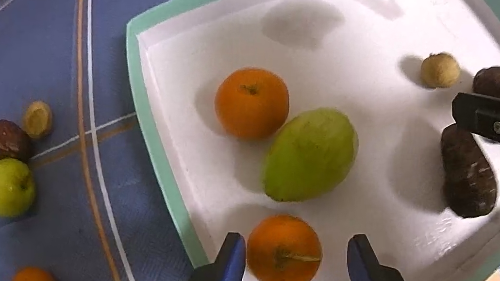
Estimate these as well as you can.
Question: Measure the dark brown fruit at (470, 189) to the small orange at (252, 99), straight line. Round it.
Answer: 12cm.

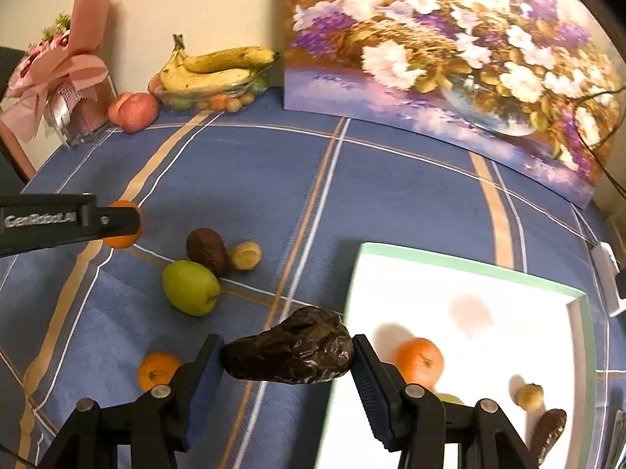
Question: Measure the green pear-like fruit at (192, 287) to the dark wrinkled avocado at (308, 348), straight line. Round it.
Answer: 12cm.

